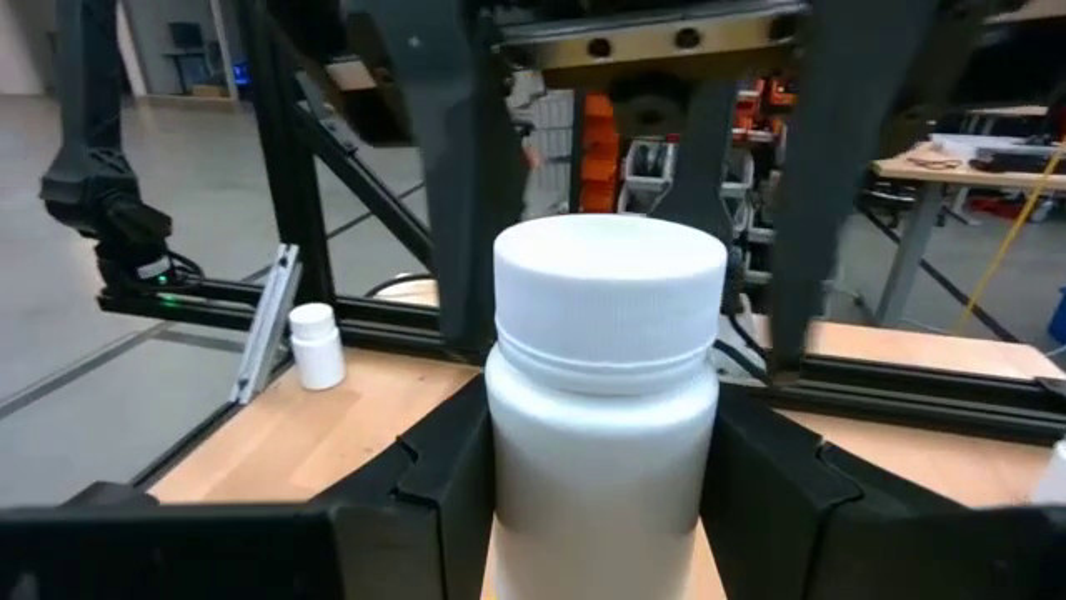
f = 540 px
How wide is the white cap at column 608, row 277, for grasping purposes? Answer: 3.2 centimetres
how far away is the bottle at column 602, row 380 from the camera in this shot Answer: 7.5 centimetres
